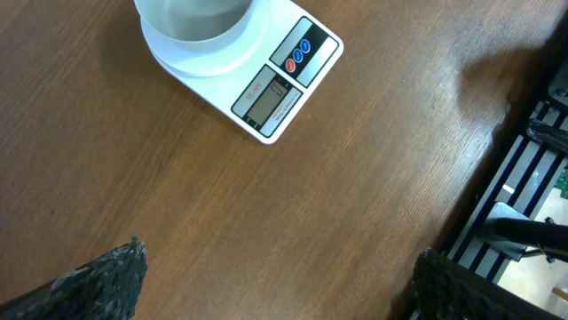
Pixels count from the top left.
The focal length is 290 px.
Compare the depth of the spot at <96, 295> and the spot at <256, 40>. Which is farther? Answer in a sentence.
I think the spot at <256, 40>.
Using depth, how far is the spot at <96, 295> from the spot at <485, 207>? Tell me briefly.
Around 14 inches.
Is the spot at <486, 179> nearer than 29 inches to the camera or not? Return a boolean.
True
I'd like the distance from the camera to the spot at <485, 207>. Tell me briefly.
12 inches from the camera.
How far away from the viewer does the spot at <539, 15> sit? Tell me briefly.
14 inches, roughly.
Depth of the spot at <401, 287> from the viewer? Tell me briefly.
13 inches, roughly.
